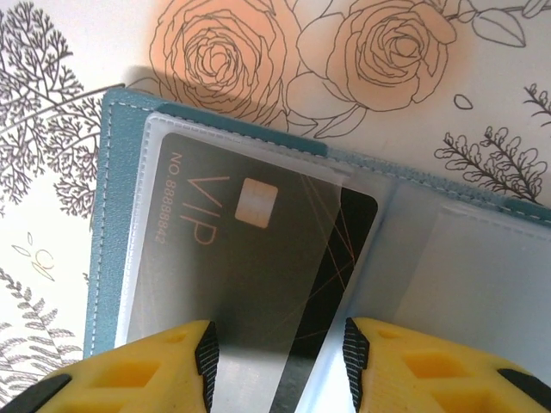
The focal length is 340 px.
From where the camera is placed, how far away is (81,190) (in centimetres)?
10.4

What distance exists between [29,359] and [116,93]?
0.112m

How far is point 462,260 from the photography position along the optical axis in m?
0.081

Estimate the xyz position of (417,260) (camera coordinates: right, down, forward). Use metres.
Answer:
(0.034, 0.013, 0.082)

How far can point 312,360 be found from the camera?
92 mm

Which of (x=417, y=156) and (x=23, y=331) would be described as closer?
(x=417, y=156)

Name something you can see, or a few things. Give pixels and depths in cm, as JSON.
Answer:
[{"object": "teal cover", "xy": [110, 224], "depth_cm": 9.4}]

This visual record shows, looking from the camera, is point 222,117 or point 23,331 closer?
point 222,117

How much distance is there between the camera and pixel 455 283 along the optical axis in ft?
0.269

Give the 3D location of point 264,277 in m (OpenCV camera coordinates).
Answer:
(-0.003, 0.018, 0.086)

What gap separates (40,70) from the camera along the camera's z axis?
0.317ft

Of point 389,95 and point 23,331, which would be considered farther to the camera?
point 23,331

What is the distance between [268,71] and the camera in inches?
3.29

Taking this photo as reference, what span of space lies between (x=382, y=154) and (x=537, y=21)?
0.041 m

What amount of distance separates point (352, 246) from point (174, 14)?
0.073 metres

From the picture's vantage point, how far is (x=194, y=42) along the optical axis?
0.281ft

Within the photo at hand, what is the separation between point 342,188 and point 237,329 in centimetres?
4.8

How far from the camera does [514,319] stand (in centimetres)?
8.2
